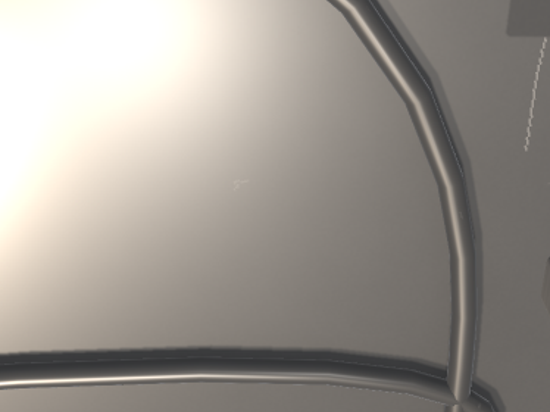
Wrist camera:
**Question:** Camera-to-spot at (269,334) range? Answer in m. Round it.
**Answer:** In this image, the depth of the spot at (269,334) is roughly 0.18 m.

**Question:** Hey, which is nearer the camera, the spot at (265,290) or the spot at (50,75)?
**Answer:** Depth-wise, of the spot at (265,290) and the spot at (50,75), the nearer is the spot at (50,75).

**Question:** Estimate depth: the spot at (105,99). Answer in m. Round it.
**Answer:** The camera is separated from the spot at (105,99) by 0.16 m.

